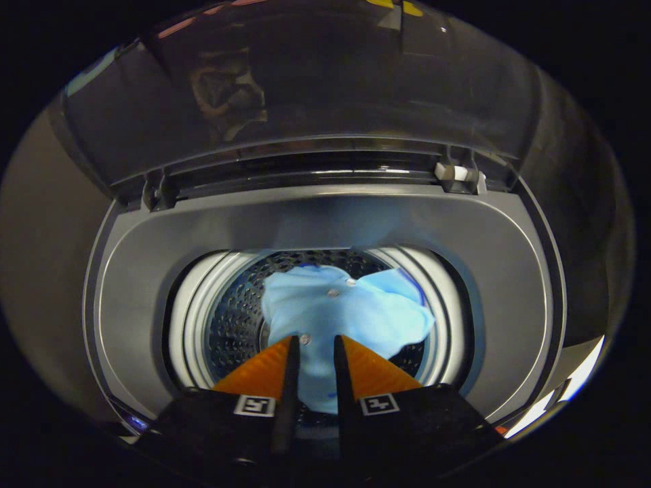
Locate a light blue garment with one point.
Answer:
(353, 311)

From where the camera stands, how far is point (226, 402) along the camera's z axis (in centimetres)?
5.3

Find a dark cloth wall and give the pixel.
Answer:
[576, 224]

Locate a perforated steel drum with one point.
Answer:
[231, 318]

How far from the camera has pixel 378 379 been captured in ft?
0.266

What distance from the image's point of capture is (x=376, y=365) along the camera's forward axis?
95 mm

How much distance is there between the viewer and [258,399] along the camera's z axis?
0.193 ft

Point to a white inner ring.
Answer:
(187, 318)

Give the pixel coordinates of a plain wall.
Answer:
[41,257]

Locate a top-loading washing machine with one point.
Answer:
(489, 271)

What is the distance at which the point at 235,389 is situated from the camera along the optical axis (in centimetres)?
6.9
